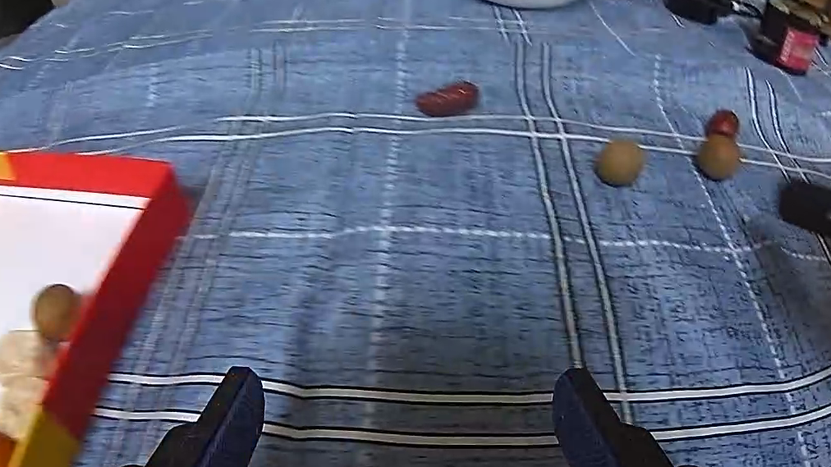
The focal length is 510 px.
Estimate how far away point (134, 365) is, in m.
0.164
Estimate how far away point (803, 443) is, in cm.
12.9
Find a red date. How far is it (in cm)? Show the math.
Pixel: (453, 99)
Endpoints: (420, 111), (479, 91)
Size in pixels = √((479 - 420)² + (111 - 91)²) = 62 px
Real size ≈ 3.3 cm
Distance = focal length × real size / size in pixels = 510 × 3.3 / 62 = 27.1 cm
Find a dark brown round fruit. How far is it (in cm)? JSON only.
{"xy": [57, 307], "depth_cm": 15.8}
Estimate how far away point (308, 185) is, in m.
0.224
